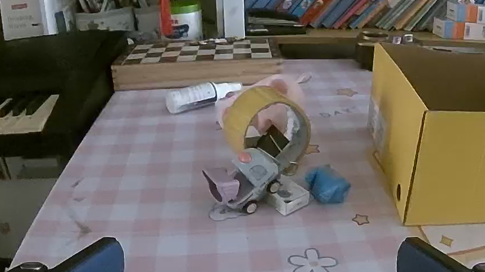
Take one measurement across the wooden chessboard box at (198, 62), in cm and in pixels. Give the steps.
Physical size ≈ 28.2 cm
Endpoints: (112, 67), (282, 58)
Apparent size = √((282 - 112)² + (67 - 58)²) = 170 px
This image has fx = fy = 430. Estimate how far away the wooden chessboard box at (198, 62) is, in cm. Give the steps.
Depth = focal length × physical size / apparent size = 430 × 28.2 / 170 = 71.3 cm
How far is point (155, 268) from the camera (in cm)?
33.2
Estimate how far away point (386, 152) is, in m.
0.444
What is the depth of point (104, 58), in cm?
70.1
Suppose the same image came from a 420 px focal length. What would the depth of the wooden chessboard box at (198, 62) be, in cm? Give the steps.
Depth = focal length × physical size / apparent size = 420 × 28.2 / 170 = 69.7 cm
